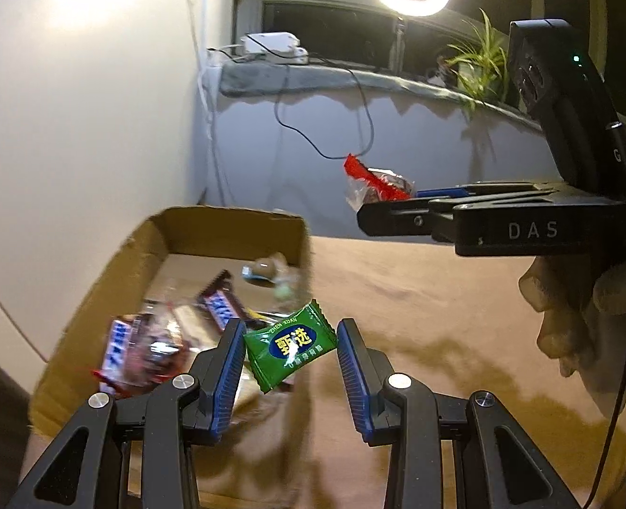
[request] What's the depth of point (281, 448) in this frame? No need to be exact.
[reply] Approx. 17 cm.
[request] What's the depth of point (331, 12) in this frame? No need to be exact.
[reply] Approx. 101 cm.
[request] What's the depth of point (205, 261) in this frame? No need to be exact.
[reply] Approx. 31 cm.
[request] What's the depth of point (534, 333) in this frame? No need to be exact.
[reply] Approx. 27 cm.
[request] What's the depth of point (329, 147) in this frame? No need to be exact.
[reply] Approx. 69 cm.
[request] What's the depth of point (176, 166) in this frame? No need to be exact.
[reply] Approx. 51 cm.
